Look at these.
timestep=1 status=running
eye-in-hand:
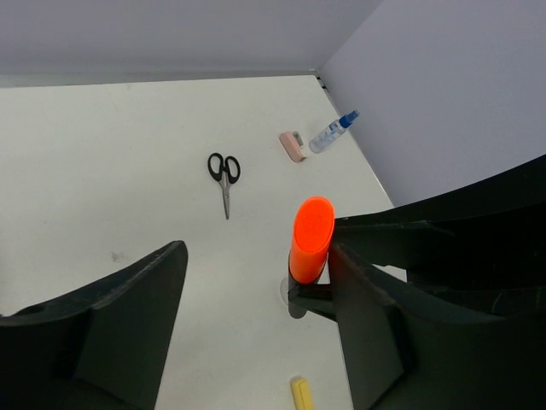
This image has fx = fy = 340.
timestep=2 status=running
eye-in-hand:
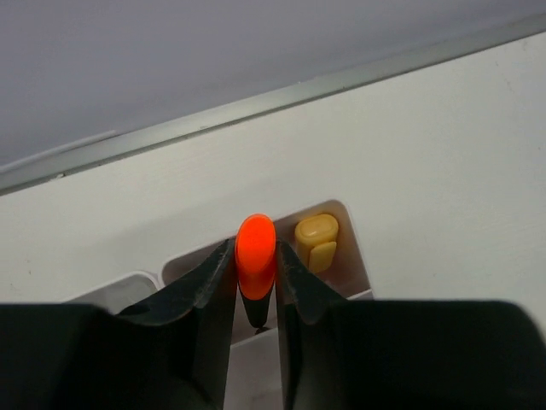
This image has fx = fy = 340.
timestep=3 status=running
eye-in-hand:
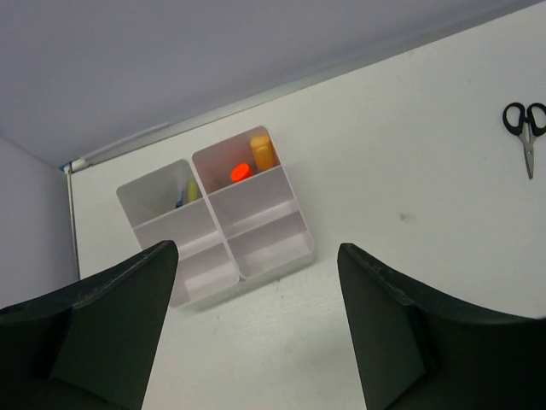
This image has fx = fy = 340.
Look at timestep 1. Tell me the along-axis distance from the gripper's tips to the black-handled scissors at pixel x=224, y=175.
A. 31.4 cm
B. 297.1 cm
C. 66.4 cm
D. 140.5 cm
A
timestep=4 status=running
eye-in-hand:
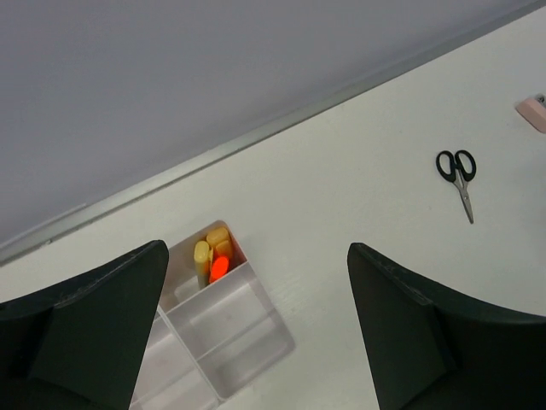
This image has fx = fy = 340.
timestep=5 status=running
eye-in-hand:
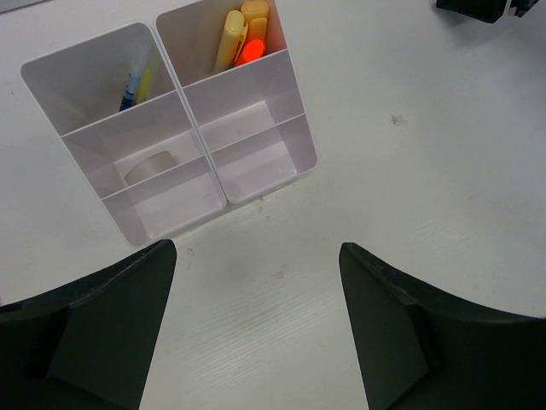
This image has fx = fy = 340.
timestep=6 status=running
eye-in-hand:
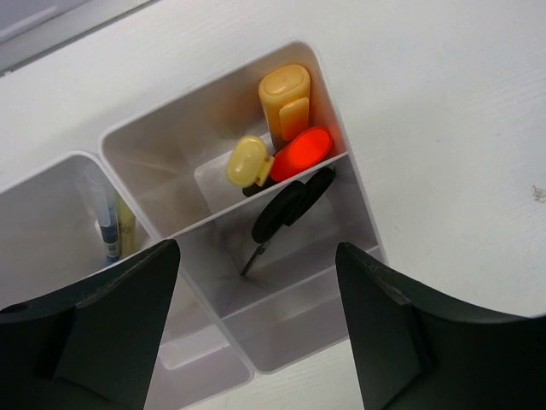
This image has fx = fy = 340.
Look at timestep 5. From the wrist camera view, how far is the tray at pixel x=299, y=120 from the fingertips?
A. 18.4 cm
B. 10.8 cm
A
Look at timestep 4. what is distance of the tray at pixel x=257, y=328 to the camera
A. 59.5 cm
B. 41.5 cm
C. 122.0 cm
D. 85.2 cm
B
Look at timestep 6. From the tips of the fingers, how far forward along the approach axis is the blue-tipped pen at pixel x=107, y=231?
2.8 cm
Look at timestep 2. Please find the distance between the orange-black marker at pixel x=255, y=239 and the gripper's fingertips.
2.5 cm
